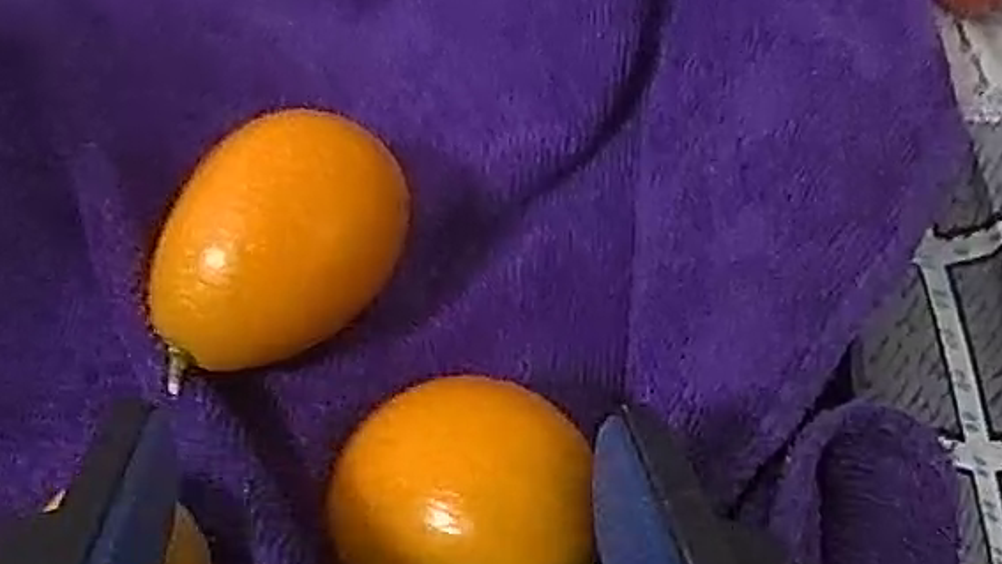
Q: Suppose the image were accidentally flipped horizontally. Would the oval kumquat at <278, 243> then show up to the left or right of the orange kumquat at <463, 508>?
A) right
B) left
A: A) right
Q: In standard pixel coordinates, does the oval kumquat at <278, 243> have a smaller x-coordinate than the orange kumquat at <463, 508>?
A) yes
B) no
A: A) yes
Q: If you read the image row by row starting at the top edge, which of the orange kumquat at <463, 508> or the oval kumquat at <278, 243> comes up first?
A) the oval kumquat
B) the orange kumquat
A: A) the oval kumquat
